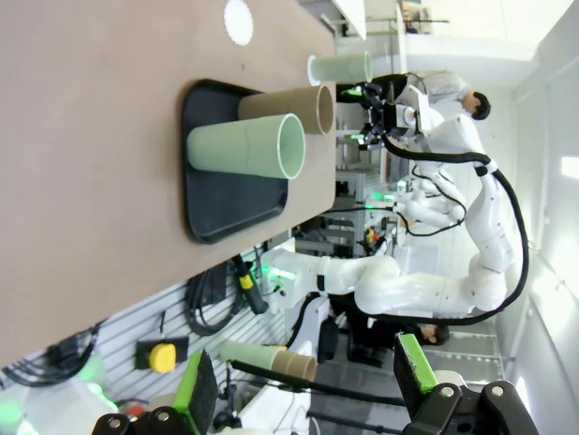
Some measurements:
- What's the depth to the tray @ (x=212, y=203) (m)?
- 0.558 metres.
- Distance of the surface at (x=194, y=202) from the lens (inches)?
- 20.3 inches.
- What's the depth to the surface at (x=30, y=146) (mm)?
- 266 millimetres.
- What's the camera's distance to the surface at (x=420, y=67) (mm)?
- 3808 millimetres.
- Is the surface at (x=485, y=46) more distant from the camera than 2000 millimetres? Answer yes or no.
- Yes.
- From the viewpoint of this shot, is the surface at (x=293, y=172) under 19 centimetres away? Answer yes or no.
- No.
